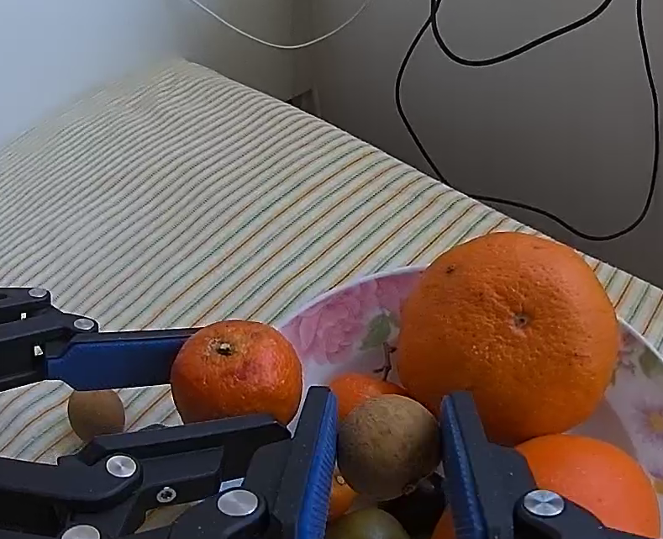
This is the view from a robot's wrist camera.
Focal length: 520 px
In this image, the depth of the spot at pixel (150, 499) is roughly 10 centimetres.
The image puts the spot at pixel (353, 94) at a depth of 57 centimetres.
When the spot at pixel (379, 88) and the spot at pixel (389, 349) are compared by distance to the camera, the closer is the spot at pixel (389, 349).
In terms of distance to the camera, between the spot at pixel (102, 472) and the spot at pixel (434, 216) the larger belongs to the spot at pixel (434, 216).
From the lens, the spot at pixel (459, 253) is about 16 centimetres away.
